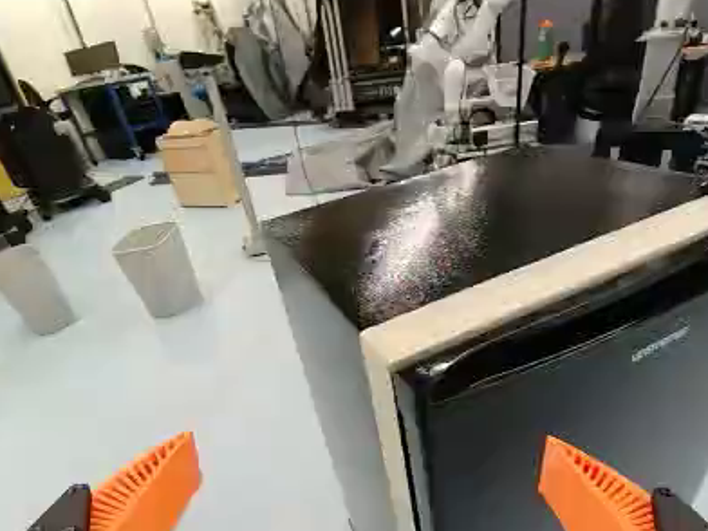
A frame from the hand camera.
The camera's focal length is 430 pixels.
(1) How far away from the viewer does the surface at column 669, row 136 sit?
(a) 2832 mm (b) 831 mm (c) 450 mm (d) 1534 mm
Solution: (d) 1534 mm
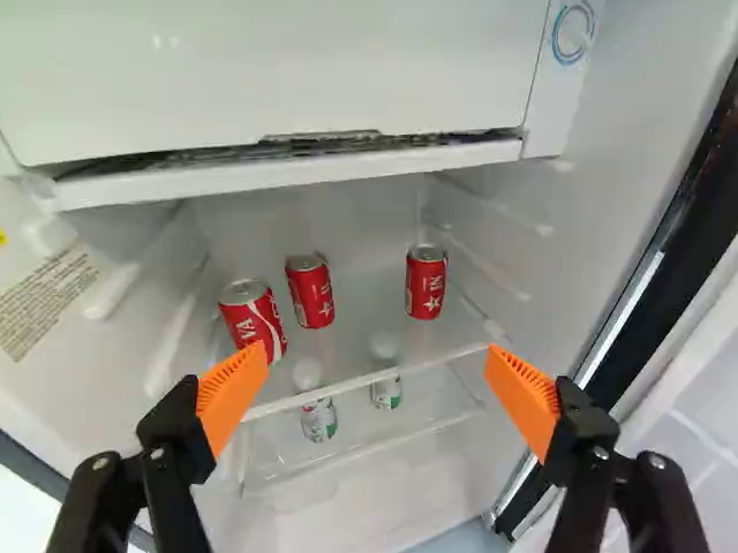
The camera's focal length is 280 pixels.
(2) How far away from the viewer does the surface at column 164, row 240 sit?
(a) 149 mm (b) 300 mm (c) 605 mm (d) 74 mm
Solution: (b) 300 mm
